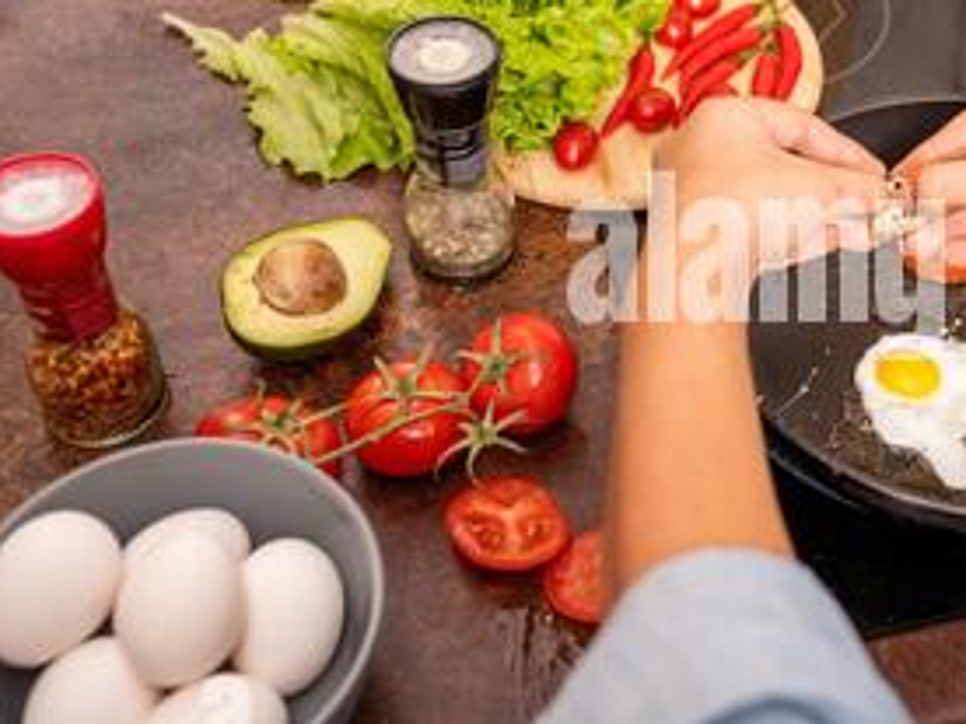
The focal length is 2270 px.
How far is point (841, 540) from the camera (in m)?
1.03
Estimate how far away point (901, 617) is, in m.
1.01
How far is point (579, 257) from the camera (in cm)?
114.6
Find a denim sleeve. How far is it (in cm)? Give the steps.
Position in the image: (726, 694)
Edges: (561, 694), (894, 694)
Size in the image = 894 - 561 = 333 px
True size ≈ 11.7 cm
Depth = focal length · true size / size in the image = 2270 · 11.7 / 333 = 79.8 cm
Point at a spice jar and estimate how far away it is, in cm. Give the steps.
Position in the image: (453, 148)
Edges: (439, 19), (467, 278)
Size in the image = √((467 - 439)² + (278 - 19)²) = 261 px
True size ≈ 12.3 cm
Depth = focal length · true size / size in the image = 2270 · 12.3 / 261 = 107.0 cm
